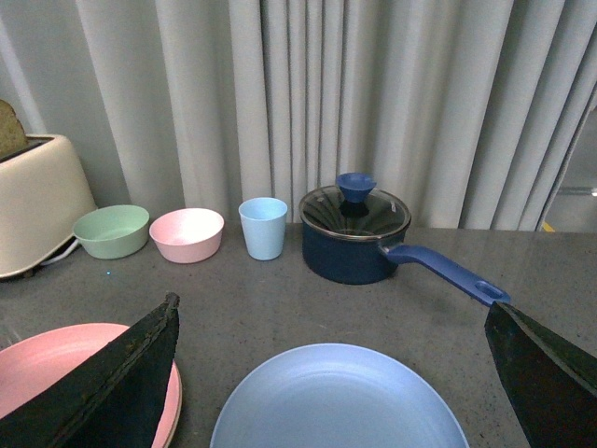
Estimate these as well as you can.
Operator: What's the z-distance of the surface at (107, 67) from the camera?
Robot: 0.567m.
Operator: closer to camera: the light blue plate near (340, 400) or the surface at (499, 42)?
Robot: The light blue plate near (340, 400).
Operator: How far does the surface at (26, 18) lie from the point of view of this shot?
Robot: 0.556m.
